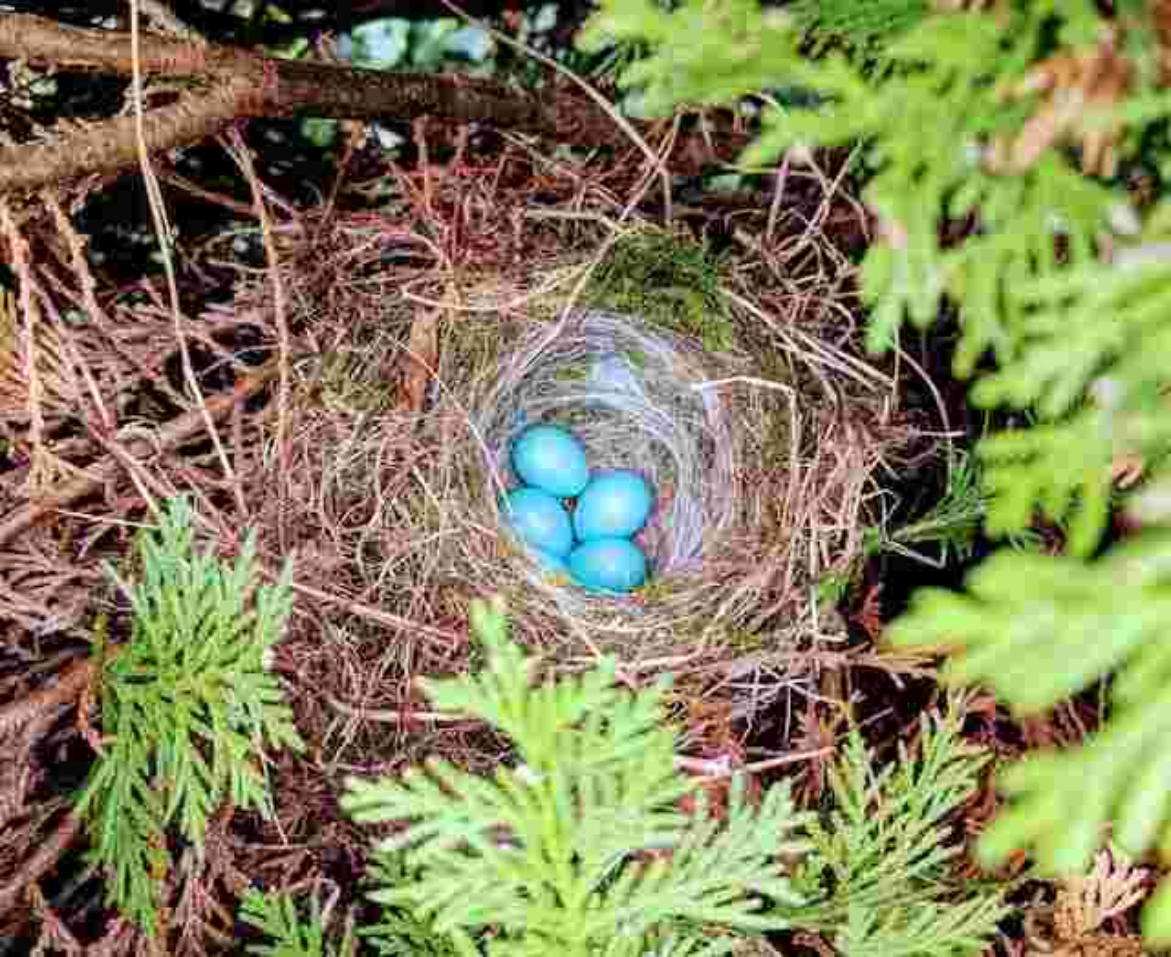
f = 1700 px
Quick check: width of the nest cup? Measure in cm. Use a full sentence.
The nest cup has a width of 6.7cm.

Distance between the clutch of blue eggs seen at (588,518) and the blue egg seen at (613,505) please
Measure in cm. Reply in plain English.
Straight-line distance, the clutch of blue eggs seen at (588,518) to the blue egg seen at (613,505): 0.7cm.

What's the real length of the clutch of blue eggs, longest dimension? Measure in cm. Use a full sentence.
The estimated length of the clutch of blue eggs is 4.5cm.

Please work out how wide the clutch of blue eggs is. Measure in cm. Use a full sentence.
The span of the clutch of blue eggs from edge to edge is 3.0cm.

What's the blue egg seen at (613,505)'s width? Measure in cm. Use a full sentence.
Side to side, the width of the blue egg seen at (613,505) is about 1.6cm.

